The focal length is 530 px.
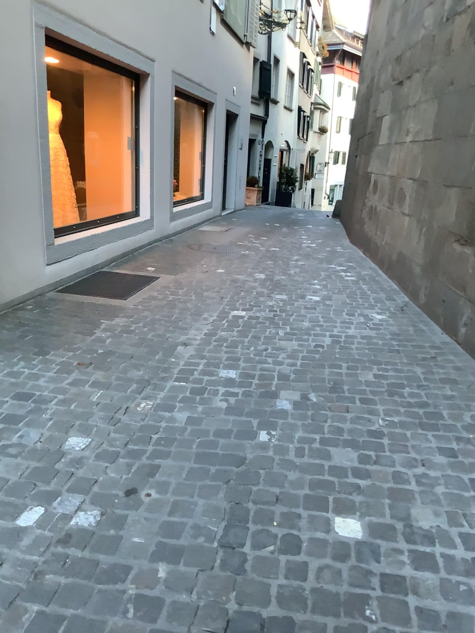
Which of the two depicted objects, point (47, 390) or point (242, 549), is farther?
point (47, 390)

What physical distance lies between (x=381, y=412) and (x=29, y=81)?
133 inches

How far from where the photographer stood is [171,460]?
2191 millimetres

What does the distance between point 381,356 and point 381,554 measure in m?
1.75

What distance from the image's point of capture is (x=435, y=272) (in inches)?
163

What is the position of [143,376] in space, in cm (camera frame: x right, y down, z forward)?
(-53, 37, 297)

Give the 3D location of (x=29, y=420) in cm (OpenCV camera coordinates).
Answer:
(-95, 51, 242)

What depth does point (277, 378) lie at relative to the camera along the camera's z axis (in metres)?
2.98

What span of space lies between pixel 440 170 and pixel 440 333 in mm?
1433

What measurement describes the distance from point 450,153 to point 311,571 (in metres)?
3.54

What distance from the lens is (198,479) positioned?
206 cm

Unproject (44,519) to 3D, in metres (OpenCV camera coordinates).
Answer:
(-0.66, 0.72, 1.81)

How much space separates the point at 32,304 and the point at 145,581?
298 cm

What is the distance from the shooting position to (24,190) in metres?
3.91

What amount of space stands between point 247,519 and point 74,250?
360 cm

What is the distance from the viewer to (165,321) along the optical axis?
3.88m

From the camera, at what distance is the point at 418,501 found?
76.0 inches

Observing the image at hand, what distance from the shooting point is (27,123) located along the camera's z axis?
12.7ft

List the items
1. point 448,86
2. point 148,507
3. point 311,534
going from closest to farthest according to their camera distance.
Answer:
point 311,534
point 148,507
point 448,86

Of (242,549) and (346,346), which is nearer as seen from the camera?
(242,549)

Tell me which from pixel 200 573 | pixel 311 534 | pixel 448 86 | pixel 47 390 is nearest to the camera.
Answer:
pixel 200 573

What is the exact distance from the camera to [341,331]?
3.75 metres

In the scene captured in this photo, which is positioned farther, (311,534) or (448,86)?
(448,86)
